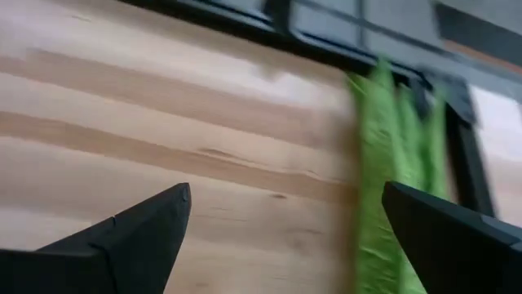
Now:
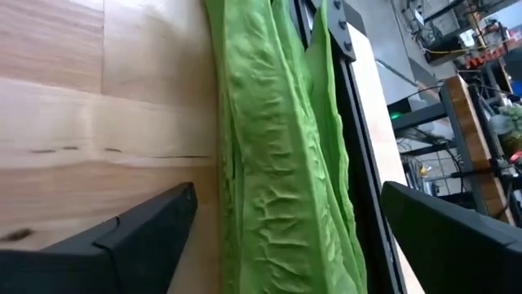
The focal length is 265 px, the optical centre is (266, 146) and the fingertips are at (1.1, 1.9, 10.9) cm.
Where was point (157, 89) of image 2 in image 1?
[327, 144]
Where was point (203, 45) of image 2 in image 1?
[353, 122]
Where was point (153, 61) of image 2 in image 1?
[327, 131]
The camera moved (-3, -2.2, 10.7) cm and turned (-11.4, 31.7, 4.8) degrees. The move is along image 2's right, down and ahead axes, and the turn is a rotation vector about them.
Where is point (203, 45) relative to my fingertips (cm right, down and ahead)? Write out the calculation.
In image 1: (353, 122)
Lens distortion: small
Without the rotation = (353, 122) rotated by (11.4, -31.7, -4.8) degrees = (198, 66)
Shift in y = 66 - 45 = 21 px
Pixels from centre = 66 - 146 = -80 px
Depth = (focal length * move down - pixels from centre * move ahead) / shift = (265 * (-2.2) - (-80) * 10.7) / 21 = (-583 - (-856)) / 21 = 273 / 21 = 13.0 cm
Right of the camera = (x - centre x) * depth / focal length = (203 - 266) * 13.0 / 265 = -3.1 cm
Down from the camera = (y - centre y) * depth / focal length = (45 - 146) * 13.0 / 265 = -5.0 cm
From the fingertips = (right, down, depth) - fingertips = (-3.1, -5.0, 13.0) - (1.1, 1.9, 10.9) = (-4.2, -6.9, 2.1) cm
Would closing now pinch that exact spot? no
